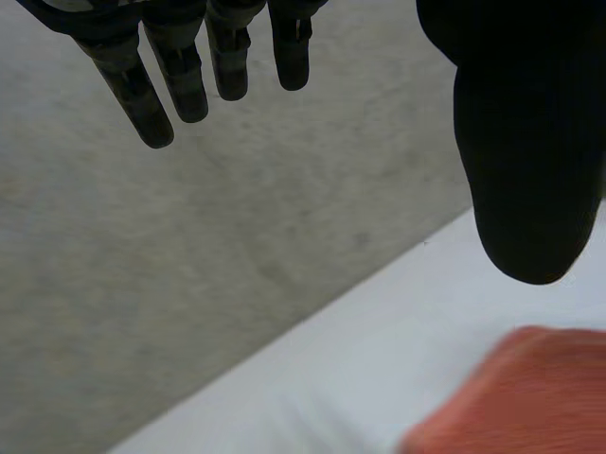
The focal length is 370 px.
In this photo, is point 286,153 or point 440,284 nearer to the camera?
point 440,284

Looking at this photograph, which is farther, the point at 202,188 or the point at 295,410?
the point at 202,188

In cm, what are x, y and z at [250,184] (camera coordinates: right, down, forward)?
(-9.2, -7.8, 64.4)

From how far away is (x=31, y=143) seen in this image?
0.532m

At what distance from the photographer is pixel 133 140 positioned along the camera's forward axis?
58.1cm

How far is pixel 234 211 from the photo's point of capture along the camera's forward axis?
0.632 meters

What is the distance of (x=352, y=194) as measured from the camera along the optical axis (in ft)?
2.335

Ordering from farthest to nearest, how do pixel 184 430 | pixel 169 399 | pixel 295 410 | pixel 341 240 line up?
pixel 341 240, pixel 169 399, pixel 184 430, pixel 295 410

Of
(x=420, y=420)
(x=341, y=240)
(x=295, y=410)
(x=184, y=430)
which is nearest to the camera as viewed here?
(x=420, y=420)

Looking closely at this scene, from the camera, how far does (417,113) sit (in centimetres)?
77.1

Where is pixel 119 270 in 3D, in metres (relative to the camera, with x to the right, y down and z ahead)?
(-0.282, 0.063, 0.566)

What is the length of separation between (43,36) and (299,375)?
0.610 meters

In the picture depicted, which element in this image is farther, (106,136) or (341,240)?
(341,240)

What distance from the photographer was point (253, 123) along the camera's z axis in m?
0.649

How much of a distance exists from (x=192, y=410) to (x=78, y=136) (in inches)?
17.41

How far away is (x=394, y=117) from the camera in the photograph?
2.465ft

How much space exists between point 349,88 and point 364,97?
0.034m

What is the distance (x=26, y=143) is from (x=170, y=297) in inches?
12.00

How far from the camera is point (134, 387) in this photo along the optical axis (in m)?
0.567

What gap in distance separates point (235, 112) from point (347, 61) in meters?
0.252

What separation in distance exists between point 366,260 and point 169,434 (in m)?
0.433

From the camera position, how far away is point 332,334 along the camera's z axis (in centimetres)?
54.7

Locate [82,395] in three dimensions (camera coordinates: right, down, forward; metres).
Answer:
(-0.325, 0.244, 0.542)
